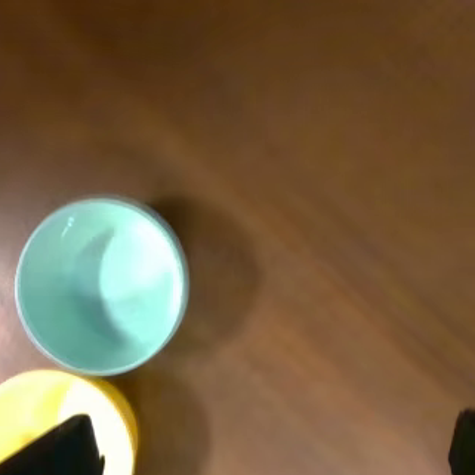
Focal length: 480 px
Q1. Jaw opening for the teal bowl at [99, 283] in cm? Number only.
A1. 11.8

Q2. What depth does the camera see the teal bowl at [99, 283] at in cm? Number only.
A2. 38.0

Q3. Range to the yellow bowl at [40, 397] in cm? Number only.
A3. 37.3

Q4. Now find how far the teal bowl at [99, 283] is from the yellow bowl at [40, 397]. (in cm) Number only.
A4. 10.0

